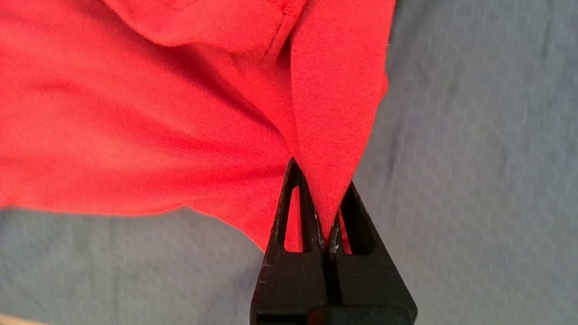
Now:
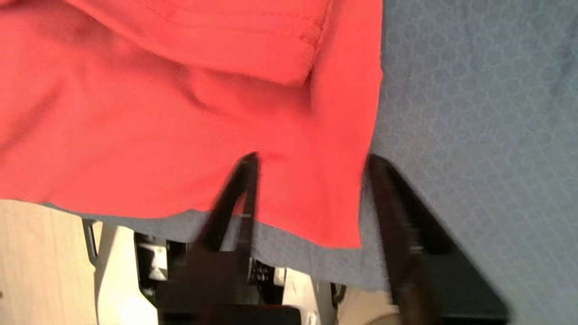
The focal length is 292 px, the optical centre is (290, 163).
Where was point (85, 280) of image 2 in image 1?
out of view
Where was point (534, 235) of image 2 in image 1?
out of view
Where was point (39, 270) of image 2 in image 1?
out of view
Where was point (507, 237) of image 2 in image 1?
out of view
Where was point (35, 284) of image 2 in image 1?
out of view
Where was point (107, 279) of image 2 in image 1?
out of view
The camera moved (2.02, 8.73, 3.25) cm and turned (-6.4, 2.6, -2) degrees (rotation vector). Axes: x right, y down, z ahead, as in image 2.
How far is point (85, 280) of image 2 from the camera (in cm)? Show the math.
Match in image 1: out of view, so can't triangulate
Estimated depth ≈ 106.1 cm
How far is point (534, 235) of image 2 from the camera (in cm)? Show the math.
Match in image 1: out of view, so can't triangulate
Estimated depth ≈ 14.2 cm
